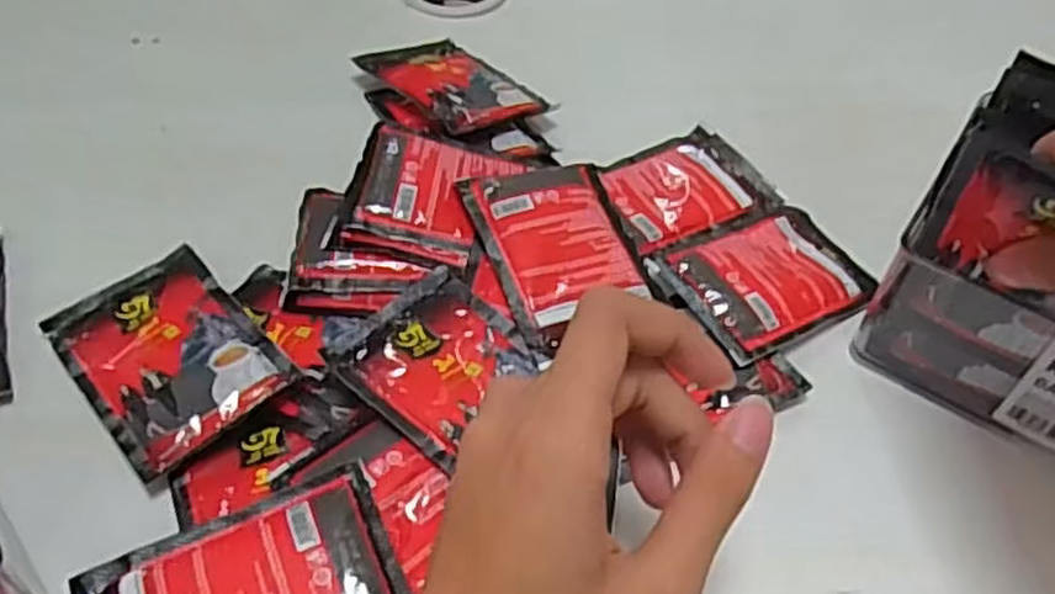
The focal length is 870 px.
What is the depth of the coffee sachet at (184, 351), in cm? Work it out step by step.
Endpoints: (112, 283), (226, 430)
True size ≈ 7.4 cm
Size in the image = √((226 − 112)² + (430 − 283)²) = 186 px
Depth = focal length × true size ÷ size in the image = 870 × 7.4 ÷ 186 = 34.6 cm
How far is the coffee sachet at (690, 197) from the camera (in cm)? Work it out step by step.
Endpoints: (619, 217), (751, 163)
True size ≈ 7.2 cm
Size in the image = √((751 − 619)² + (217 − 163)²) = 143 px
Depth = focal length × true size ÷ size in the image = 870 × 7.2 ÷ 143 = 43.8 cm
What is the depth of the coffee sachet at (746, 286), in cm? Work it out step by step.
Endpoints: (644, 259), (877, 285)
True size ≈ 10.6 cm
Size in the image = √((877 − 644)² + (285 − 259)²) = 234 px
Depth = focal length × true size ÷ size in the image = 870 × 10.6 ÷ 234 = 39.4 cm
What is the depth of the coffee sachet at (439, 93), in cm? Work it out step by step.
Endpoints: (352, 59), (551, 107)
True size ≈ 11.0 cm
Size in the image = √((551 − 352)² + (107 − 59)²) = 205 px
Depth = focal length × true size ÷ size in the image = 870 × 11.0 ÷ 205 = 46.7 cm
